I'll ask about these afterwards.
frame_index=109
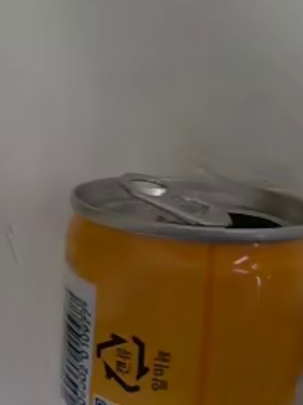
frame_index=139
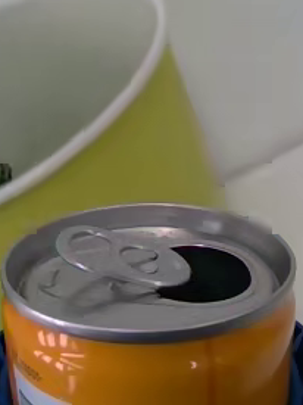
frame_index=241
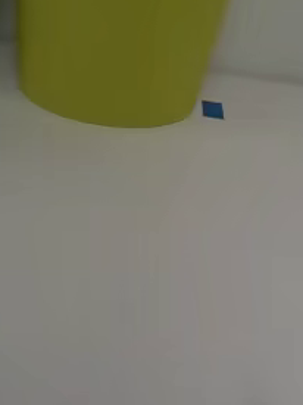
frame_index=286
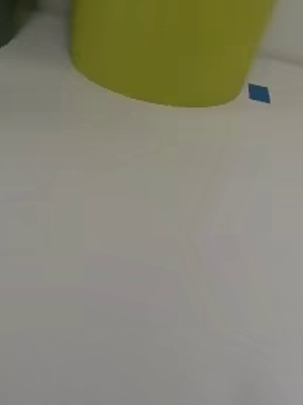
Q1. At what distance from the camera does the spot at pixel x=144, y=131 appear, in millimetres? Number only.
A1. 405

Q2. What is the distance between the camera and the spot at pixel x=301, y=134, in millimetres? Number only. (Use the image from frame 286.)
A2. 454

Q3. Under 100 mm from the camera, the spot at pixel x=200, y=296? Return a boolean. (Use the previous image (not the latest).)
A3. False

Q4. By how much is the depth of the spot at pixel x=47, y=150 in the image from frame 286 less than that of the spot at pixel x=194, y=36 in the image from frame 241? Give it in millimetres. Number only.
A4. 68

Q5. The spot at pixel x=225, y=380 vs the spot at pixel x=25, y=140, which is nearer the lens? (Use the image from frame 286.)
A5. spot at pixel x=225, y=380

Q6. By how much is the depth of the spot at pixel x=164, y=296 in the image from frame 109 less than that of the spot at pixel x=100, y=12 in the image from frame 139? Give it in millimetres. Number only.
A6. 246

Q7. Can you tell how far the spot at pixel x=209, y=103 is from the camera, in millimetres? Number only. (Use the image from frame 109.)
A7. 142

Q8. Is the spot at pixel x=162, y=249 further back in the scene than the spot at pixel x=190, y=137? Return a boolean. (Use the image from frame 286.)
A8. False

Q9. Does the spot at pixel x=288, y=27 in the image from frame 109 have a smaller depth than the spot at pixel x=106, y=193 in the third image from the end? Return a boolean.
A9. True

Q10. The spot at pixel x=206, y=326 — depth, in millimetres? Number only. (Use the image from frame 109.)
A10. 98

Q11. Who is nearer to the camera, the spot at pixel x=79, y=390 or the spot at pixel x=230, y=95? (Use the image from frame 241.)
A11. spot at pixel x=79, y=390

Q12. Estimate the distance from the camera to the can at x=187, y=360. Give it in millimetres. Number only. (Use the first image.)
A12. 99

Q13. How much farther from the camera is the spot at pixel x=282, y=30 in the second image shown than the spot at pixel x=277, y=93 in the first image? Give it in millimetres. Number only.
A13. 296

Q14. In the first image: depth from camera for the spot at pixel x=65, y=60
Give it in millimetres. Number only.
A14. 148

